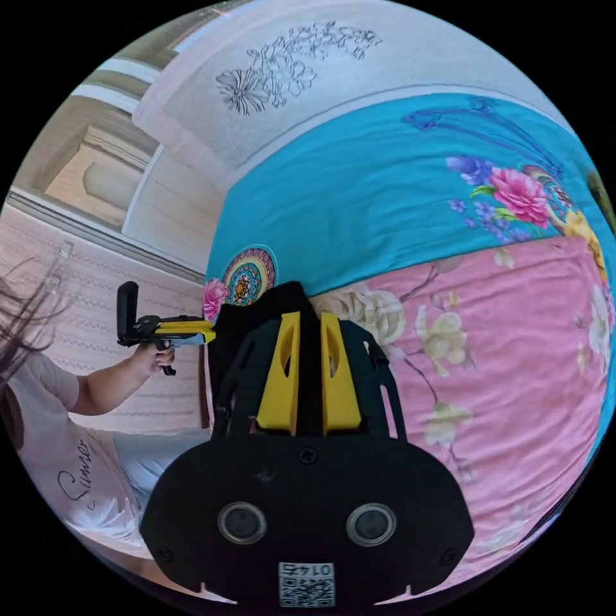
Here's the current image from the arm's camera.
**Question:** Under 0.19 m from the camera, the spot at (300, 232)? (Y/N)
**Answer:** N

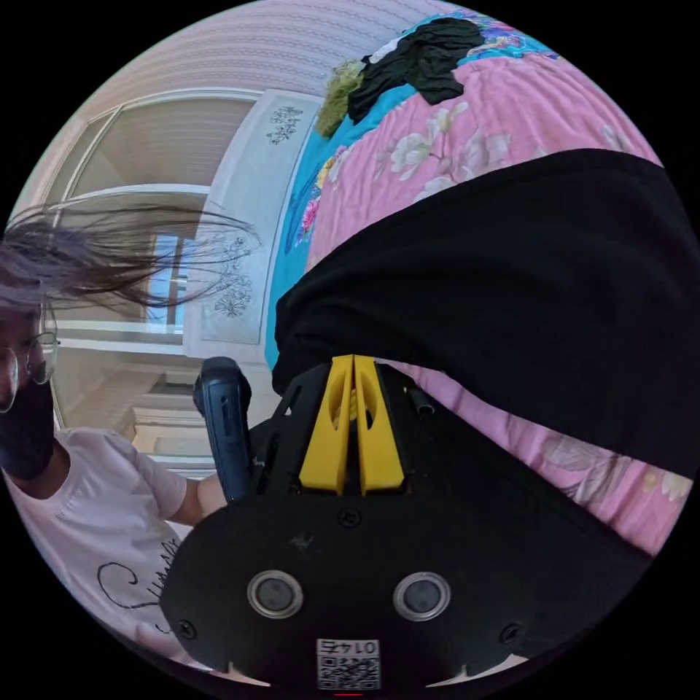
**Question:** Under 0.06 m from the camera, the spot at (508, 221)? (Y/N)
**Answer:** N

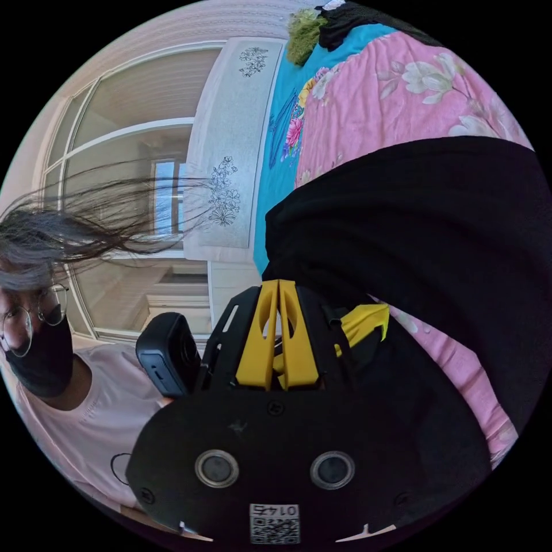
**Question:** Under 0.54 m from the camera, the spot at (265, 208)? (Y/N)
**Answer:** N

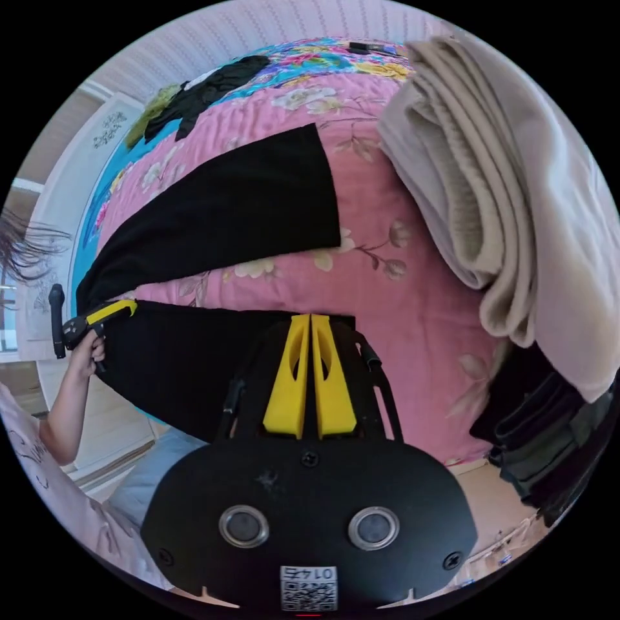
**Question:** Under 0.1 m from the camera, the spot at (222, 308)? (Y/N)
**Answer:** N

